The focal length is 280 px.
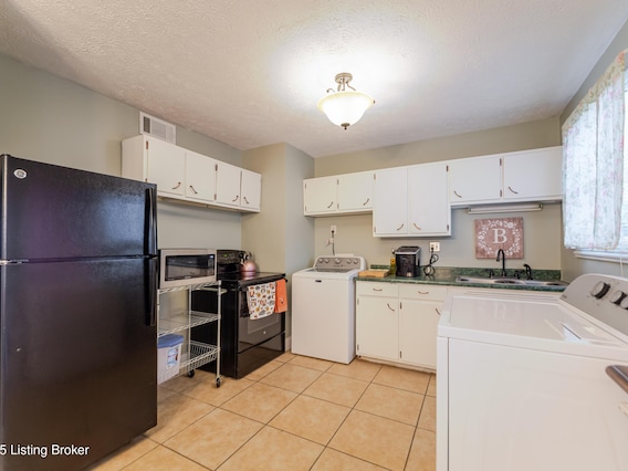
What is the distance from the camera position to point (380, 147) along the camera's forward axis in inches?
139

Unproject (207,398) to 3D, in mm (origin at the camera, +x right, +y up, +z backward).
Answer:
(-878, -1349, -2355)

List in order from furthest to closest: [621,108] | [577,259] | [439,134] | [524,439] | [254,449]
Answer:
[439,134] → [577,259] → [254,449] → [621,108] → [524,439]

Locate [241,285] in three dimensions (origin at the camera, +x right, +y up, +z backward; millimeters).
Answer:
(-677, -473, -2674)

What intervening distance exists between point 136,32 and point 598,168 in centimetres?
282

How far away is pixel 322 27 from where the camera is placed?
1594mm

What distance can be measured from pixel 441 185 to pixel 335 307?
1708 millimetres

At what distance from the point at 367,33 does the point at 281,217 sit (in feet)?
6.91

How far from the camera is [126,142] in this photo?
2.42m

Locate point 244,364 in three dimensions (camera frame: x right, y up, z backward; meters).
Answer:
(-0.66, -1.24, -2.74)

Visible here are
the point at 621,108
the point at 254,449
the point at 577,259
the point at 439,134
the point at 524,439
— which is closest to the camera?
the point at 524,439

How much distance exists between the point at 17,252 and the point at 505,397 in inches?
85.7

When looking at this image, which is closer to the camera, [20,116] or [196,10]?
[196,10]

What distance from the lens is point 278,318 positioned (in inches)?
125

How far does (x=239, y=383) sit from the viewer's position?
261 cm

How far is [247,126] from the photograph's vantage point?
2.92 m

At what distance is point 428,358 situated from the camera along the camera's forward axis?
2.69m

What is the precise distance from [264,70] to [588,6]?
1.85 m

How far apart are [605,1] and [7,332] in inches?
129

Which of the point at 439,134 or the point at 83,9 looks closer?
the point at 83,9

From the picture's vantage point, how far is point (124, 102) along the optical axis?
2.45m

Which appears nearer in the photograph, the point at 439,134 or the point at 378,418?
the point at 378,418

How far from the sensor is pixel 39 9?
1.49 meters
